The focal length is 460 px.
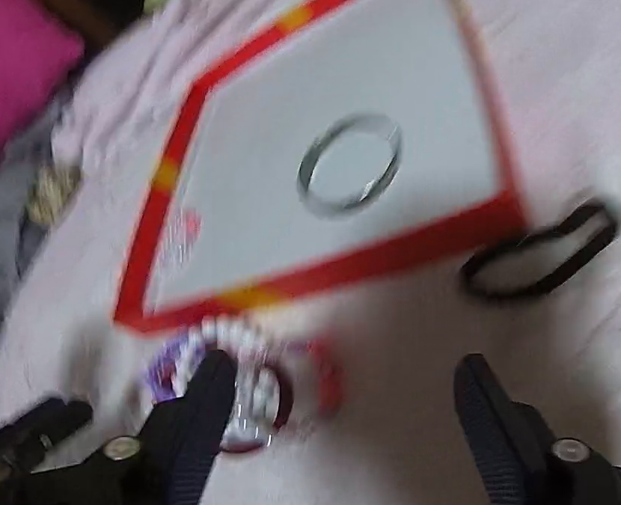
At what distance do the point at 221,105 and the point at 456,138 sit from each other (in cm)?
26.4

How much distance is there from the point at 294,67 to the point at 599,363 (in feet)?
1.015

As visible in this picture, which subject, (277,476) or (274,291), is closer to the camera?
(277,476)

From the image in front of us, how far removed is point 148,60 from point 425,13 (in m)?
0.424

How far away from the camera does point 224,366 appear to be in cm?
11.2

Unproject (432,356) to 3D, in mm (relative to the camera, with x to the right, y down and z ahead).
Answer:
(47, 41, 172)

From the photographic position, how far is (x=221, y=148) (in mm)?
361

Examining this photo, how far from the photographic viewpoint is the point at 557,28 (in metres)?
0.208

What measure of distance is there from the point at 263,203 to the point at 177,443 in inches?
8.43

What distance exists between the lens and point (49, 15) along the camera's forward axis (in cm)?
72.4

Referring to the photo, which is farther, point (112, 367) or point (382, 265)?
point (112, 367)

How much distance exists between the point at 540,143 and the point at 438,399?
120mm

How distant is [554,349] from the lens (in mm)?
142

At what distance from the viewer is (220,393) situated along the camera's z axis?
0.349 ft

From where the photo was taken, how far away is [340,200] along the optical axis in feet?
0.788

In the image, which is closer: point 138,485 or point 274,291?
point 138,485

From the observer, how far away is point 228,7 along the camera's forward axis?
525mm

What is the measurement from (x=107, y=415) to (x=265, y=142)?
232 millimetres

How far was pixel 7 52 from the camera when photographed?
690mm

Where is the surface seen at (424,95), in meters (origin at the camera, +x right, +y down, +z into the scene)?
(0.063, -0.087, 0.239)

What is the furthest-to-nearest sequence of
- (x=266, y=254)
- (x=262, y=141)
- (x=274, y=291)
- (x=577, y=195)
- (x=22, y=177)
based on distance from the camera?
(x=22, y=177), (x=262, y=141), (x=266, y=254), (x=274, y=291), (x=577, y=195)

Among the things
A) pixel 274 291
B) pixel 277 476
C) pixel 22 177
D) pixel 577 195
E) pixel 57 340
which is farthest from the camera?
pixel 22 177

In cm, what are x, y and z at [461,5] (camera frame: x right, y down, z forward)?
(9.7, -16.2, 25.8)
